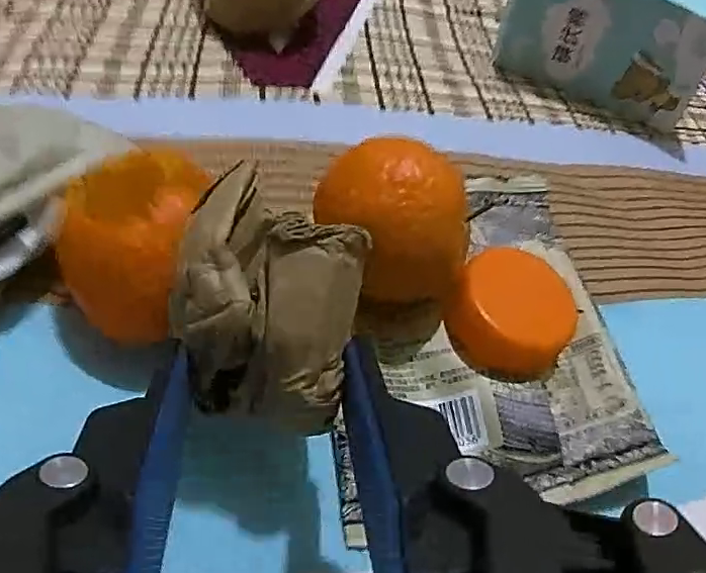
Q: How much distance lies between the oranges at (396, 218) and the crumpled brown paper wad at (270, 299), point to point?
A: 5.5 centimeters.
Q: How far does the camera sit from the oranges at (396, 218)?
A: 16.0 centimeters.
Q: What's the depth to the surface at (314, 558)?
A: 14.0 centimeters.
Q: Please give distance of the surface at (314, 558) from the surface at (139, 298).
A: 7.5 centimeters.
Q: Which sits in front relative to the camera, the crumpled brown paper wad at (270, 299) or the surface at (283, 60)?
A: The crumpled brown paper wad at (270, 299).
